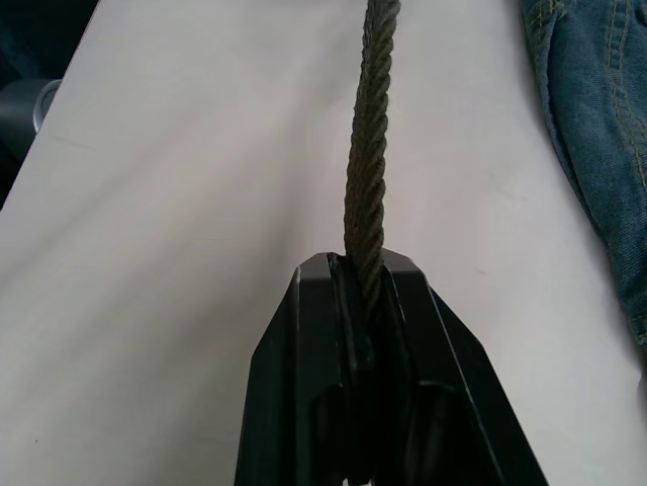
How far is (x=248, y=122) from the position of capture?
0.18 m

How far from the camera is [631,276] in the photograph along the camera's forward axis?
6.79 inches

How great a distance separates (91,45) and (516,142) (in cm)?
21.6

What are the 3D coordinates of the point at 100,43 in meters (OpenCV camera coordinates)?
(-0.107, -0.098, 0.194)

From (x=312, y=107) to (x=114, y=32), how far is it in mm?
110

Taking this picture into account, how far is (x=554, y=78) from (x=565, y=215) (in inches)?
3.22

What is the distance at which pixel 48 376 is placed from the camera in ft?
0.42

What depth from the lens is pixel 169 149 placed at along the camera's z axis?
17.2 cm

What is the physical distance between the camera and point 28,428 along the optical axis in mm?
121

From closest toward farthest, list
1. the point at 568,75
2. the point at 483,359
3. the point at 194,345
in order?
the point at 483,359, the point at 194,345, the point at 568,75

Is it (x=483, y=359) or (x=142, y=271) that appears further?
(x=142, y=271)

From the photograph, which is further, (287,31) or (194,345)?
(287,31)

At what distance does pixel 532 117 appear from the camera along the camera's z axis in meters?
0.21

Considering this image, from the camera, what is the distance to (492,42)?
0.730ft

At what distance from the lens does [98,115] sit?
0.18 metres

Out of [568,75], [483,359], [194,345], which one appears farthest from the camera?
[568,75]

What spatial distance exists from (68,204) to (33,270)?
0.095 ft

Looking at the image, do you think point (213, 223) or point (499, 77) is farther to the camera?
point (499, 77)

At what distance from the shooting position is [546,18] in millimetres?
221

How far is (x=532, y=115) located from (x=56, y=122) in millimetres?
231

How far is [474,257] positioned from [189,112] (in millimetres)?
142

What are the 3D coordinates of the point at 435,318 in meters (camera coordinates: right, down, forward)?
(0.019, 0.012, 0.063)

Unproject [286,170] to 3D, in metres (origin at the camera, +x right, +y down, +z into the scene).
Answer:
(-0.013, -0.030, 0.171)
